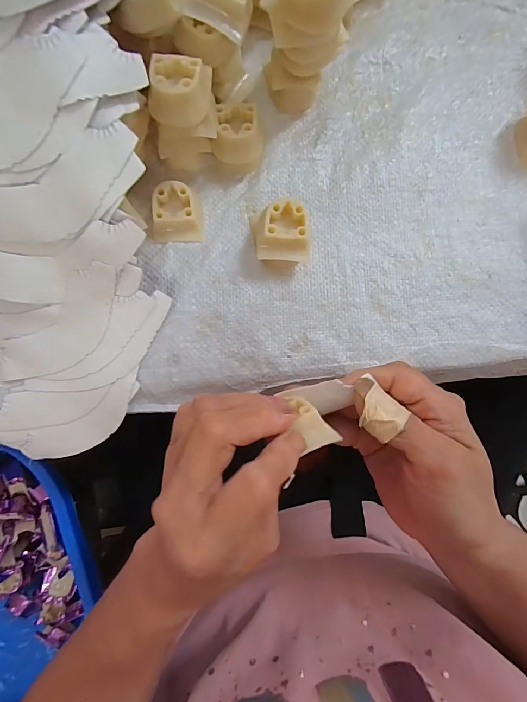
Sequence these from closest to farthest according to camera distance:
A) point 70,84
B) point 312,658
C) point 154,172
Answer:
point 70,84, point 312,658, point 154,172

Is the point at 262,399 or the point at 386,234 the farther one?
the point at 386,234

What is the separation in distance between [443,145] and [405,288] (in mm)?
126

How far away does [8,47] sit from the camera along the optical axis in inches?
6.71

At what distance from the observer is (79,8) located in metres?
0.174

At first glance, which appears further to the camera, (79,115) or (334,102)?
(334,102)

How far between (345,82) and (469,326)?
0.739ft

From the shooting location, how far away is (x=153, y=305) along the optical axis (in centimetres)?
24.1

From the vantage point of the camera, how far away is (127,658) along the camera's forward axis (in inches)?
7.12

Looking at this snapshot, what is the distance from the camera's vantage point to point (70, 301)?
0.749 ft

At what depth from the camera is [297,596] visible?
244mm

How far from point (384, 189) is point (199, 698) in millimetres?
366

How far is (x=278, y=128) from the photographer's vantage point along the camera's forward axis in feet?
0.901

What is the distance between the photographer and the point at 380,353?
264mm

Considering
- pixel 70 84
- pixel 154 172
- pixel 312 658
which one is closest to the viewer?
pixel 70 84

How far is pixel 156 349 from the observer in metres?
0.252

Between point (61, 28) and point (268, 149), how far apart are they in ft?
0.481

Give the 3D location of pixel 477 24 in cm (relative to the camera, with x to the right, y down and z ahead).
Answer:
(18.3, -28.0, 29.0)

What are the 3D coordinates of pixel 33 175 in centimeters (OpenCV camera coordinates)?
(-13.0, -9.9, 19.1)

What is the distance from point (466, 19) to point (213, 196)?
27.0 centimetres

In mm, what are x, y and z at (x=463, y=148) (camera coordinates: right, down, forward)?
(165, -168, 280)

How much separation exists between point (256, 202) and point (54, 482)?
12.71 inches

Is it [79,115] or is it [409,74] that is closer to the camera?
[79,115]
